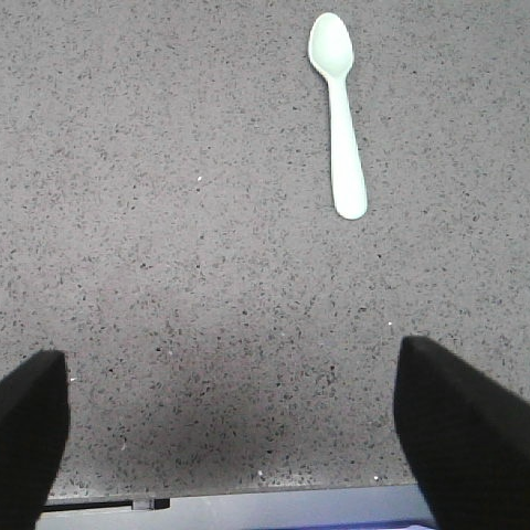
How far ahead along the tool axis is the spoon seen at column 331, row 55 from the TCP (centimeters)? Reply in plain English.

Along the tool axis, the spoon seen at column 331, row 55 sits beyond the tool tip by 31.4 centimeters.

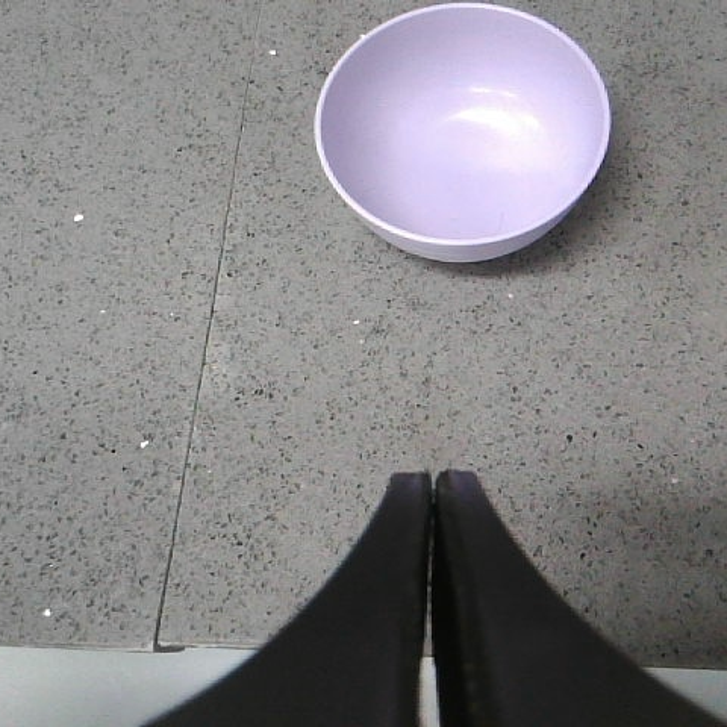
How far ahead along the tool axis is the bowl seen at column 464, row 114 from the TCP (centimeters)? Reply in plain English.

Along the tool axis, the bowl seen at column 464, row 114 sits beyond the tool tip by 30.6 centimeters.

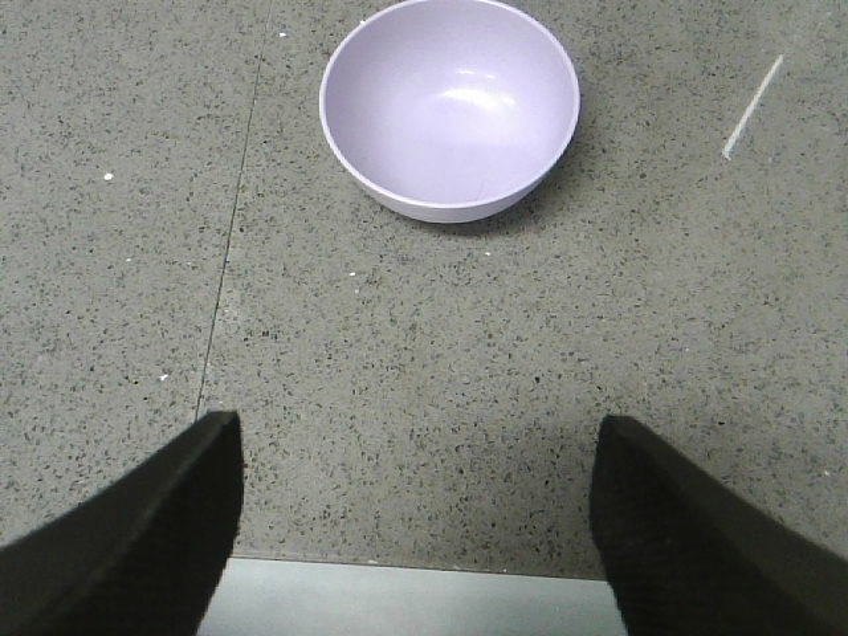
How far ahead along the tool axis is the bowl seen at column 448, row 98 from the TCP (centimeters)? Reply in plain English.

Along the tool axis, the bowl seen at column 448, row 98 sits beyond the tool tip by 30.4 centimeters.

